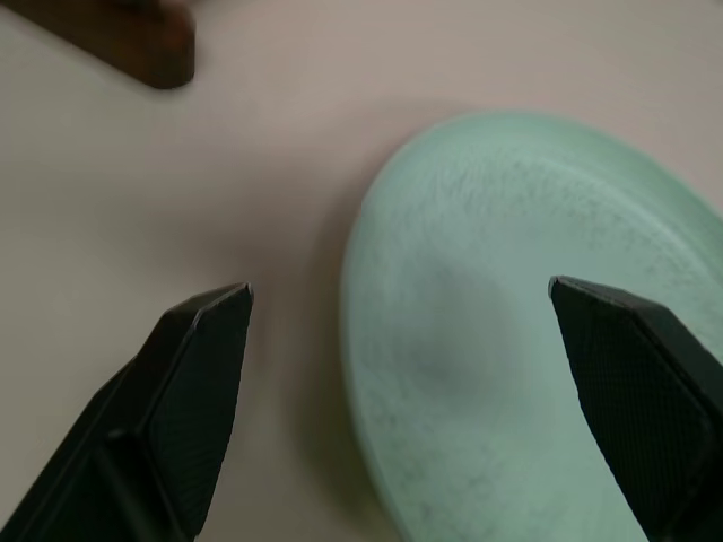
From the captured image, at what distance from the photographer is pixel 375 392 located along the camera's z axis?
126 mm

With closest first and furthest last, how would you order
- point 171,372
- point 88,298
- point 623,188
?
1. point 171,372
2. point 88,298
3. point 623,188

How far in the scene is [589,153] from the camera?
0.208 m

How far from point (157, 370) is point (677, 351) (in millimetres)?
76

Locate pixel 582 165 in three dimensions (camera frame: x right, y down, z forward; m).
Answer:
(0.104, -0.048, 0.204)

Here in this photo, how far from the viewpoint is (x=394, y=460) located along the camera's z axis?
0.396 feet

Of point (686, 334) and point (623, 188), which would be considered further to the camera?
point (623, 188)

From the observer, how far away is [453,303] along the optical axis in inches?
5.88

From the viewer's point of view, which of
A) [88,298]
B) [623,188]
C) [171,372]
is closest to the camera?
[171,372]

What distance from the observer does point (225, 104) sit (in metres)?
0.163

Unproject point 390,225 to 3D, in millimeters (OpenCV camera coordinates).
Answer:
(12, -15, 152)

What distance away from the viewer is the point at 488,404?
137 millimetres

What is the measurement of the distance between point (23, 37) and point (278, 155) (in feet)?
0.298

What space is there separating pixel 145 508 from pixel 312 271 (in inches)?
3.39

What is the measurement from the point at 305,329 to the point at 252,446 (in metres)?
0.035

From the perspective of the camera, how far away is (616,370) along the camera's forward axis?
7.7 cm

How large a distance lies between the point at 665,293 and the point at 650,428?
155 millimetres

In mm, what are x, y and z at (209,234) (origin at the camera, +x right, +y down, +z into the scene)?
(-44, -11, 135)

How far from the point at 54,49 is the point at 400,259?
13.7 cm

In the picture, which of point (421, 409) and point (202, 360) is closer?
point (202, 360)

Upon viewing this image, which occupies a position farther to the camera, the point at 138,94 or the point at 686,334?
the point at 138,94

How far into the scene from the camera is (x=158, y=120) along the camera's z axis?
151mm

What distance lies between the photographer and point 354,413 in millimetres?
123
